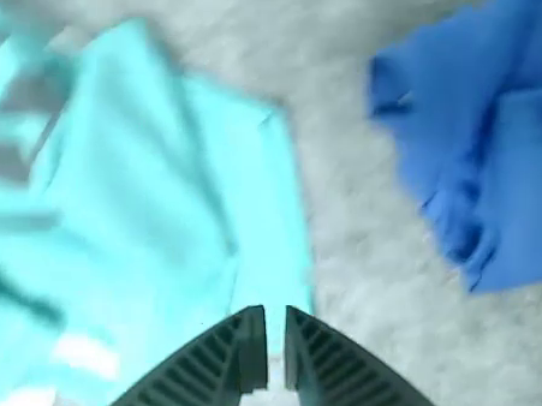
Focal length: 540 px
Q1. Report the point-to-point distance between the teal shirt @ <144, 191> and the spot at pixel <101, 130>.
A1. 3 cm

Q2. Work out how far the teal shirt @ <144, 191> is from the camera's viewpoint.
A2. 21 cm

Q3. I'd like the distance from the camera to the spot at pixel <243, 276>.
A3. 24 cm

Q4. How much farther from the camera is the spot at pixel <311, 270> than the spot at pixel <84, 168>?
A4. 4 cm

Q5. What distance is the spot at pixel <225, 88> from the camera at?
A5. 23 cm

